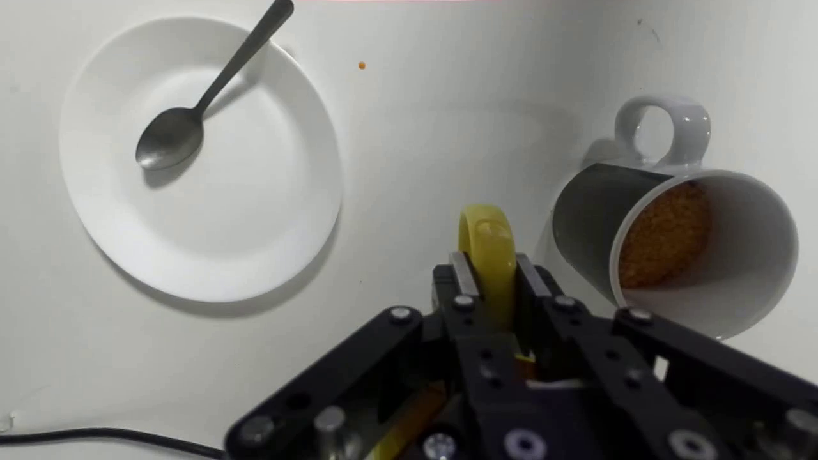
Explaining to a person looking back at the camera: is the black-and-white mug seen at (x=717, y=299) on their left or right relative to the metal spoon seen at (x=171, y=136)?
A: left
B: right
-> A
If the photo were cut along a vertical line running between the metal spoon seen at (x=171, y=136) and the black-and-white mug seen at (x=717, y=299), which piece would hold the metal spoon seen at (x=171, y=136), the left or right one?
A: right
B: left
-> B
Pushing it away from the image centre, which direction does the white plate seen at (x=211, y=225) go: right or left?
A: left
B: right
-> A
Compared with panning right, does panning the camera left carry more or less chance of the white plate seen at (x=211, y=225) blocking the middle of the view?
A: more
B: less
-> A
